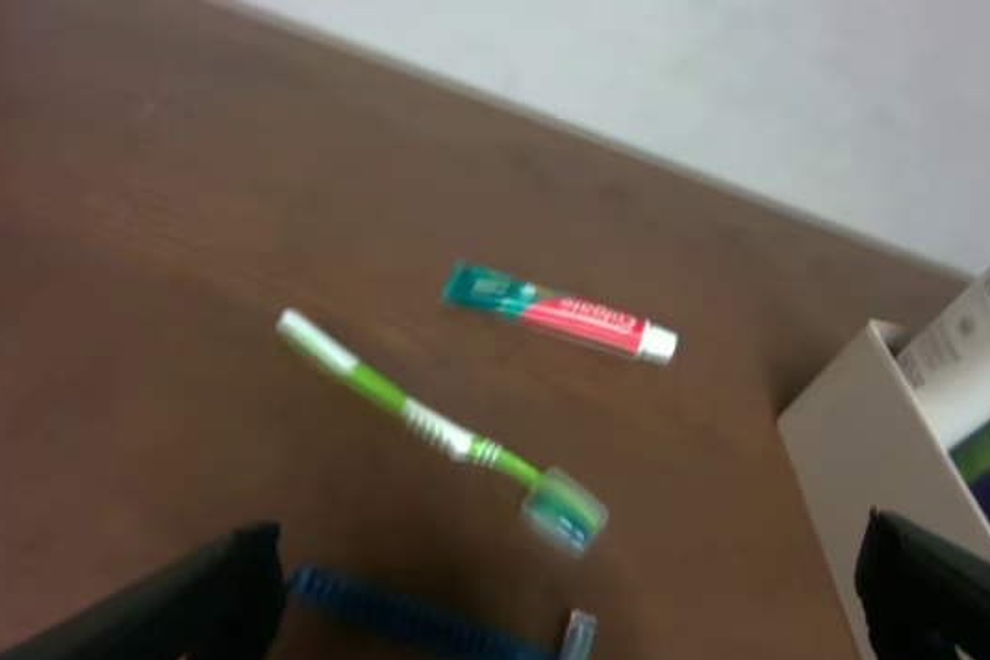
What tool-frame translation puts the tip on the razor at (x=425, y=623) (centimetres)? Positive means right and up and forward.
Answer:
(-5.0, -12.9, 8.7)
Sideways, where's the toothbrush at (x=434, y=429) compared to the fingertips (centimetres)? Positive means right.
Answer:
-5.9
How far past the fingertips, in the pointing direction, is the toothbrush at (x=434, y=429) (centimetres)?
Answer:
17.0
